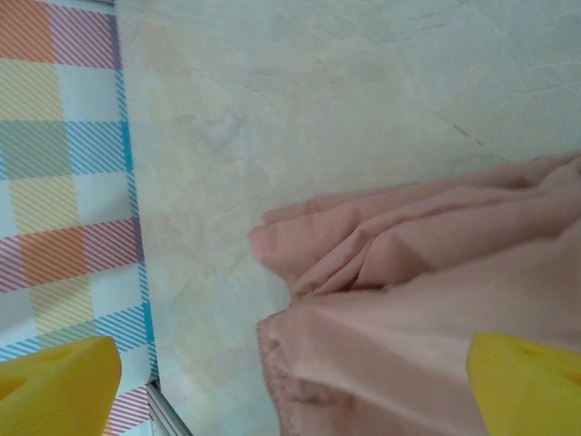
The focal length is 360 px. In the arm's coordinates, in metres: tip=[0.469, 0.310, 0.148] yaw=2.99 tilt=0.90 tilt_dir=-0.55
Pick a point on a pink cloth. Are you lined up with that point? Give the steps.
Pink cloth: at (396, 272)
Spot straight below the gripper: (440, 285)
Offset right in the image ≈ -0.030 m
Offset up in the image ≈ -0.005 m (measured in the arm's xy plane; from this camera angle, the point appears above the landing spot)
Image right, in the arm's axes = (cos(yaw), sin(yaw)) = (cos(2.99), sin(2.99)) = (-0.989, 0.151)
Image up, in the arm's axes = (-sin(yaw), cos(yaw)) = (-0.151, -0.989)
Move = offset right · image right + offset up · image up = -0.030 · (-0.989, 0.151) + (-0.005) · (-0.151, -0.989) = (0.030, 0.000) m
New position = tip + move = (0.469, 0.310) + (0.030, 0.000) = (0.499, 0.310) m
Length of the move = √(0.030² + 0.000²) = 0.030 m
Lined up (within 0.02 m)? 0.030 ≥ 0.02, so no
